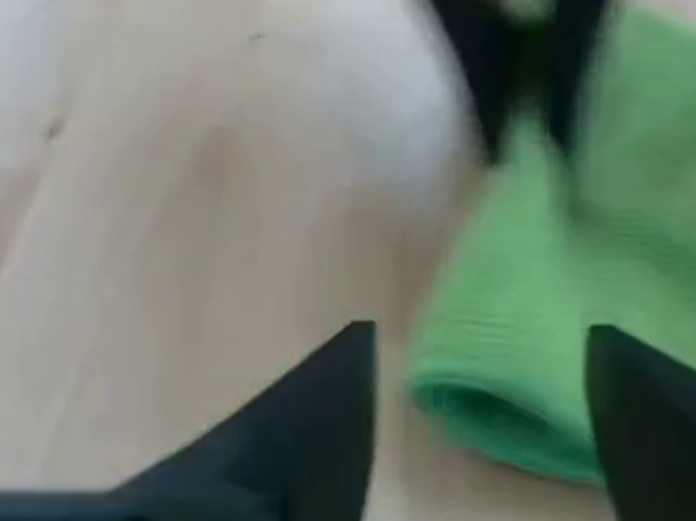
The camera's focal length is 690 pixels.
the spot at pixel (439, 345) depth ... 13.1 cm
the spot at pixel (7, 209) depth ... 17.9 cm
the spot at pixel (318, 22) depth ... 24.7 cm
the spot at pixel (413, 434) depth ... 14.9 cm
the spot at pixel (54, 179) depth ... 18.8 cm
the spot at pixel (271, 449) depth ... 6.7 cm
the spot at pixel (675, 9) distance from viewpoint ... 28.3 cm
